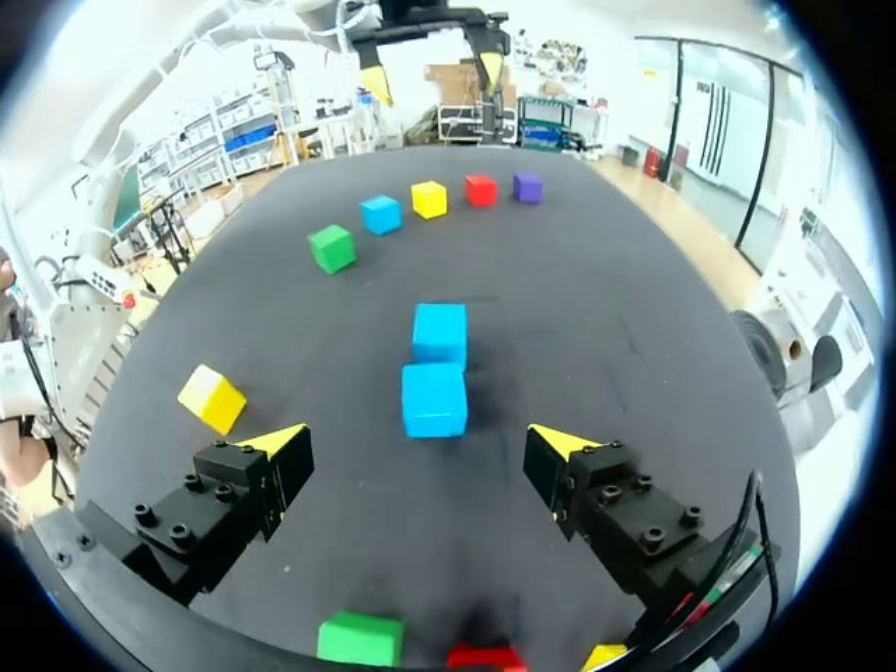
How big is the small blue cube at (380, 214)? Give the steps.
Physical size ≈ 3.8 cm
Edge pixels: (364, 218), (400, 211)
Apparent size = √((400 − 364)² + (218 − 211)²) = 37 px
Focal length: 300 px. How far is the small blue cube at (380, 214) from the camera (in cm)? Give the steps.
Distance = focal length × physical size ÷ apparent size = 300 × 3.8 ÷ 37 = 30.8 cm
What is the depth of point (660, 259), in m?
0.261
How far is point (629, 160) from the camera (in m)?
3.158
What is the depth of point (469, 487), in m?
0.133
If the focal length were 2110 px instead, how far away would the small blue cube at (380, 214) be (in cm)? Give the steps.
Distance = focal length × physical size ÷ apparent size = 2110 × 3.8 ÷ 37 = 216.7 cm
